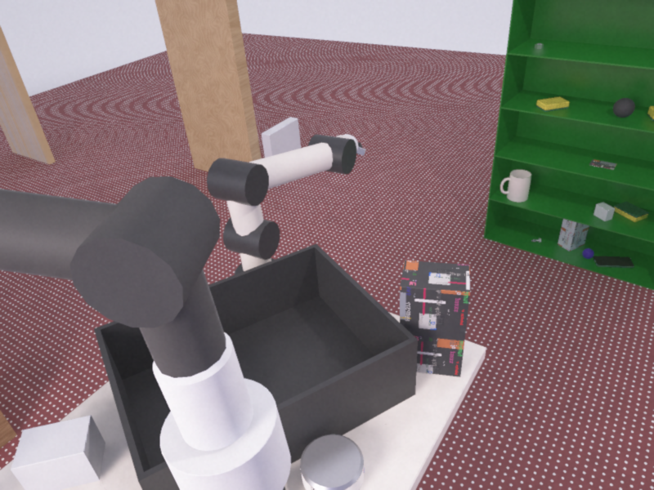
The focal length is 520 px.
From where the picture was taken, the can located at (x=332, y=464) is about 680 mm away.
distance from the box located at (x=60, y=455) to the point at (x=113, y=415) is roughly 132 mm
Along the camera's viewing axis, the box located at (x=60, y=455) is 684 mm out.
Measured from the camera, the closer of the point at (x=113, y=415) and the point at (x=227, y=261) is the point at (x=113, y=415).
